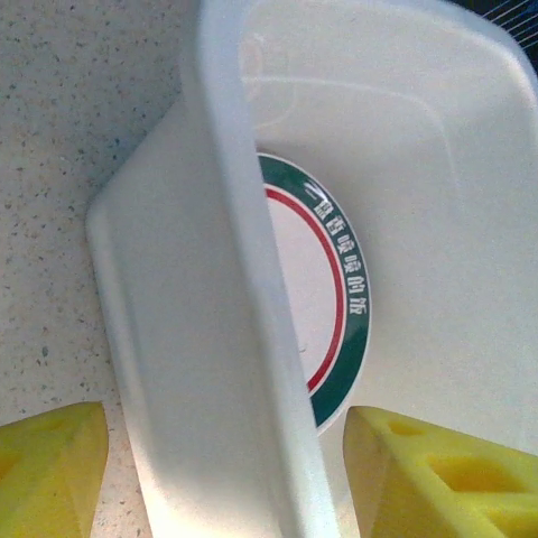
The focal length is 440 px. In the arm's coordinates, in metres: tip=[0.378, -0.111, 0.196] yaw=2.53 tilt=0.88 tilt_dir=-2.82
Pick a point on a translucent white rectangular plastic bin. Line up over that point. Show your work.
Translucent white rectangular plastic bin: at (406, 103)
Going straight down, the gripper lands at: (33, 381)
Error right in the picture ≈ 0.162 m
Error up in the picture ≈ 0.159 m
Picture right, in the arm's axes = (cos(yaw), sin(yaw)) = (cos(2.53), sin(2.53)) = (-0.819, 0.574)
Picture up, in the arm's axes = (-sin(yaw), cos(yaw)) = (-0.574, -0.819)
Move = error right · picture right + error up · picture up = 0.162 · (-0.819, 0.574) + 0.159 · (-0.574, -0.819) = (-0.224, -0.037) m
Goal = tip + move = (0.378, -0.111) + (-0.224, -0.037) = (0.154, -0.148) m
Length of the move = √((-0.224)² + (-0.037)²) = 0.227 m
Lined up to begin with (within 0.02 m)? 0.227 ≥ 0.02, so no
